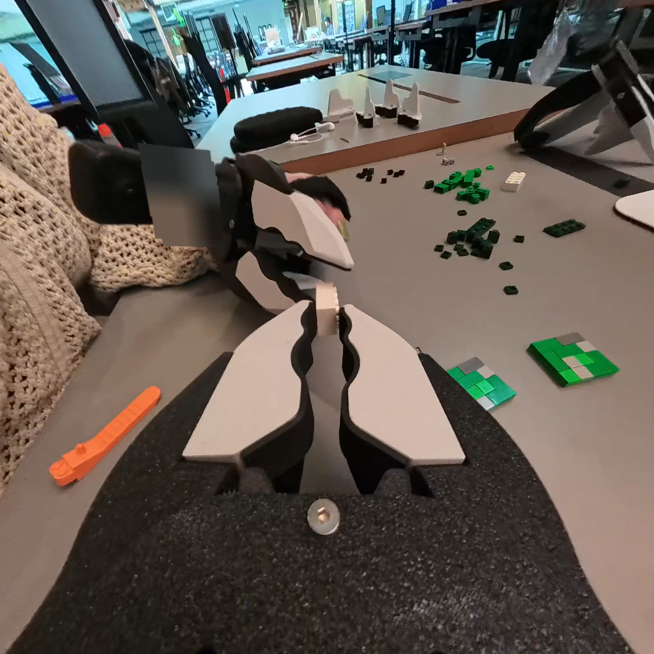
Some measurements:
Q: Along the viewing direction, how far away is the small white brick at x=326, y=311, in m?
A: around 0.135 m
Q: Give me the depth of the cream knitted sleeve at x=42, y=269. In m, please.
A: around 0.226 m
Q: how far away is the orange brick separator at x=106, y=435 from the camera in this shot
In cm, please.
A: around 18.9 cm
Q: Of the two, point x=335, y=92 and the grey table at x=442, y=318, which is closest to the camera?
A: the grey table at x=442, y=318
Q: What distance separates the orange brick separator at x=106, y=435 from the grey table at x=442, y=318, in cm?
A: around 26.0 cm
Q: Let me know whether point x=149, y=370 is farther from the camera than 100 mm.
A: yes
